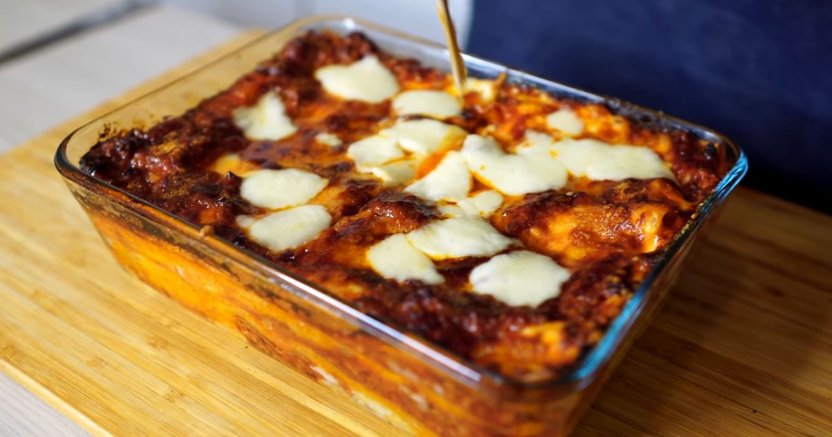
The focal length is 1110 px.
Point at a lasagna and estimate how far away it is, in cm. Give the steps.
Position in the image: (425, 195)
Edges: (105, 136), (670, 241)
Apparent span = sqrt((670 - 105)^2 + (241 - 136)^2) = 575 px
Physical span: about 29.3 cm
Distance from the camera = focal length * physical span / apparent span = 1110 * 29.3 / 575 = 56.6 cm
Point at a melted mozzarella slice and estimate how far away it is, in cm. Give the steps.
Position in the image: (609, 161)
Edges: (552, 150), (672, 173)
Apparent span = sqrt((672 - 552)^2 + (173 - 150)^2) = 122 px
Physical span: about 6.4 cm
Distance from the camera = focal length * physical span / apparent span = 1110 * 6.4 / 122 = 58.2 cm
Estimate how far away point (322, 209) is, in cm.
55.1
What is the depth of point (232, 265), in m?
0.51
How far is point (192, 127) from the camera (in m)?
0.62
